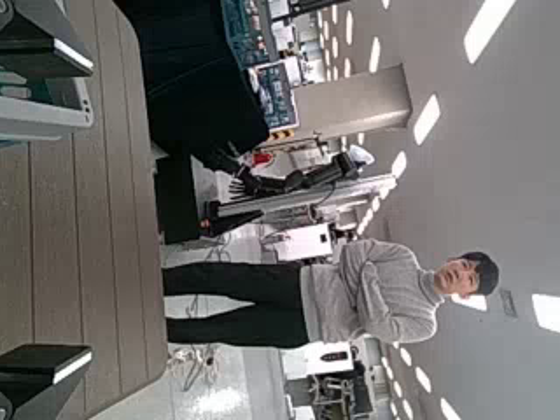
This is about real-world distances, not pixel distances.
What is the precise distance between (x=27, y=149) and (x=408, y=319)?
1.59 m

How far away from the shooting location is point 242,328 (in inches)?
72.06

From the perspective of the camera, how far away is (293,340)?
1822 mm

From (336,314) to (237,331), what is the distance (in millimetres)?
491

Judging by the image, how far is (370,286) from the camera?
1.71 m

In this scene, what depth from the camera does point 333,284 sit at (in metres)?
1.81

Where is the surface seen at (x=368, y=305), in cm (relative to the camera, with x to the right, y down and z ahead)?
(39.2, 42.6, 168.5)

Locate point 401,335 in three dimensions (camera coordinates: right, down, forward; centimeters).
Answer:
(53.4, 55.3, 166.6)

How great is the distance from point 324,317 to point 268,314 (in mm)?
271

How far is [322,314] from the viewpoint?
5.795 ft

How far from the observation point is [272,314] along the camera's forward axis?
1828 mm

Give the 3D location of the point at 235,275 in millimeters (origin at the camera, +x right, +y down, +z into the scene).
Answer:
(-224, 329, 1887)

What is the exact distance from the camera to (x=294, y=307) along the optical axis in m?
1.82

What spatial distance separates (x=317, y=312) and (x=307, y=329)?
10.4 centimetres

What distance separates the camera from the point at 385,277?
174.5 cm

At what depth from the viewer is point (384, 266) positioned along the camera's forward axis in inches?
69.78
